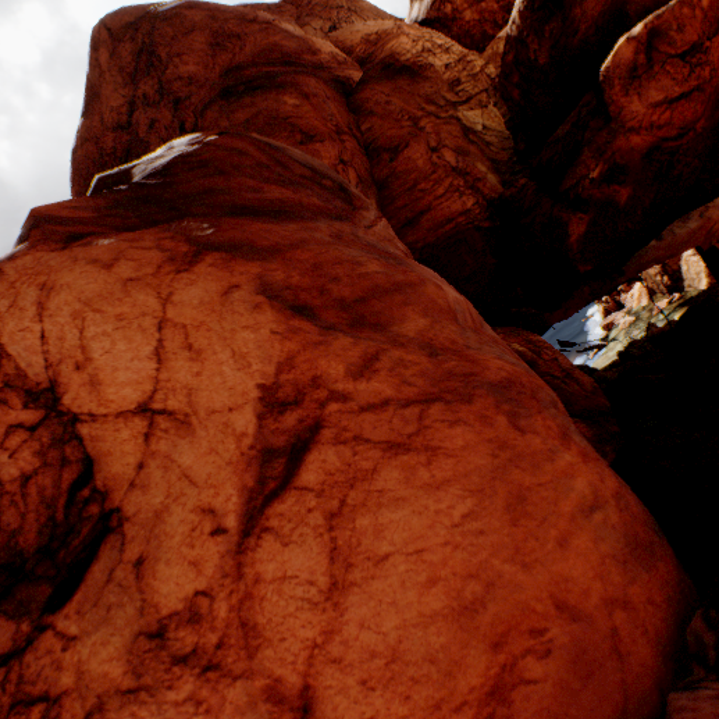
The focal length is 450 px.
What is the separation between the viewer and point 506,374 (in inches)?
333

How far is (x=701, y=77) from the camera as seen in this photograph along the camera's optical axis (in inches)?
540

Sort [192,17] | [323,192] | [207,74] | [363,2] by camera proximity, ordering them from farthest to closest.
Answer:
[363,2] → [192,17] → [207,74] → [323,192]

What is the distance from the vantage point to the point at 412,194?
20.6m

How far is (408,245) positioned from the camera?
2136 cm

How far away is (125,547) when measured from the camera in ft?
21.1

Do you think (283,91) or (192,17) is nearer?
(283,91)

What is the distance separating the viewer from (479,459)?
724 cm

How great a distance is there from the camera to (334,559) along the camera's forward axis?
20.1 ft

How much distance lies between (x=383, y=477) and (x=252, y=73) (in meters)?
20.7

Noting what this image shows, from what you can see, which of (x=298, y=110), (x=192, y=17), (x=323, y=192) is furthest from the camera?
(x=192, y=17)

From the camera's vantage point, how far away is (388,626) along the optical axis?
5.90 meters

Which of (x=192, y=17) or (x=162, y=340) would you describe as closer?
(x=162, y=340)

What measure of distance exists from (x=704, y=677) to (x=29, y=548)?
1035 centimetres

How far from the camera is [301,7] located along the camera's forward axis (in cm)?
3030

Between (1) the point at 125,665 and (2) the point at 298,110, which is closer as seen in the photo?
(1) the point at 125,665

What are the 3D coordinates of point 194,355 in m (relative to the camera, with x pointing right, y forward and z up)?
(-2.81, 7.50, 0.08)

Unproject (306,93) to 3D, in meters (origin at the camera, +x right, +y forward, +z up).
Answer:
(-2.35, 19.25, 11.76)

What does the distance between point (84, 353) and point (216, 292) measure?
239 centimetres

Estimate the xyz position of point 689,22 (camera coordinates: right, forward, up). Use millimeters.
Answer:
(9719, 12956, 9953)

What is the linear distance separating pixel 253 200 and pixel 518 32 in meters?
15.3

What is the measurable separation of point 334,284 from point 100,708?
699cm

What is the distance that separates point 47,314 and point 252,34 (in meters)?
20.4
